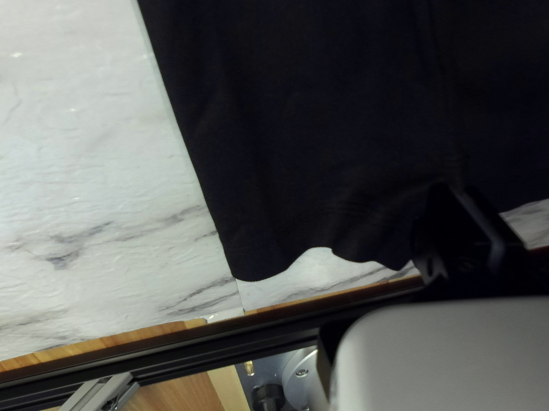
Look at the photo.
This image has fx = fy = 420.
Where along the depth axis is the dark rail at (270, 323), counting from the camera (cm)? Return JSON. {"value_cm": 26.6}
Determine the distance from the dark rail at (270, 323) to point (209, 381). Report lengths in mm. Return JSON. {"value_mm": 84}
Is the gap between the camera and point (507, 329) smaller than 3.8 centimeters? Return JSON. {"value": false}
